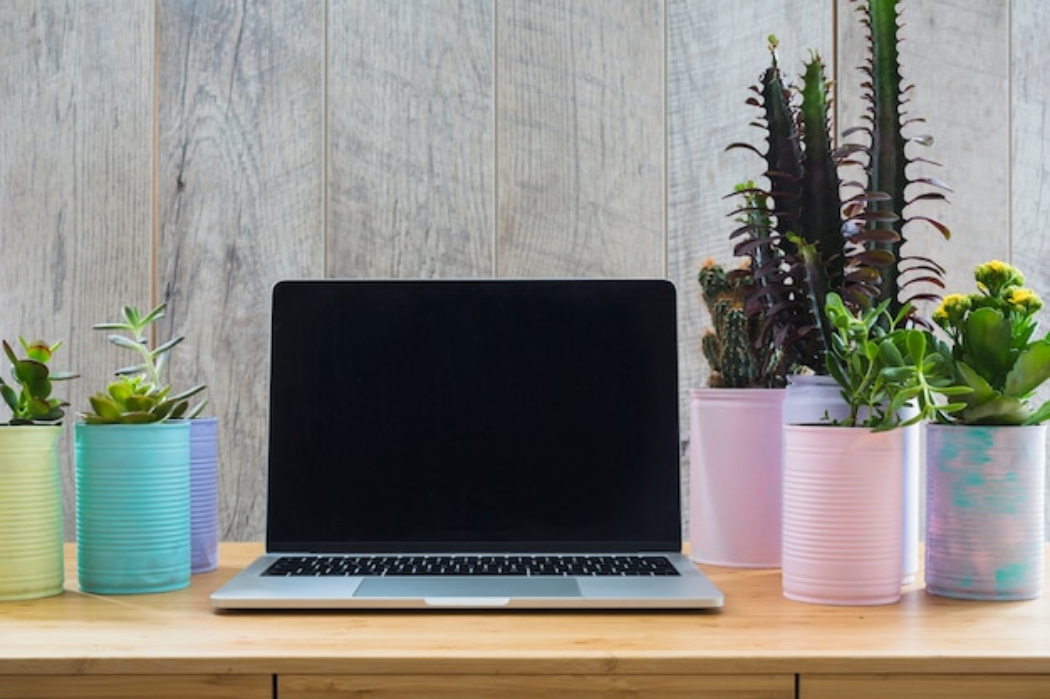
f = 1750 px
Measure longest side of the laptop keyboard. 0.271 metres
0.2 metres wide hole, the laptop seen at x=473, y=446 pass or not no
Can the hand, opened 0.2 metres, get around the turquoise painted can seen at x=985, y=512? yes
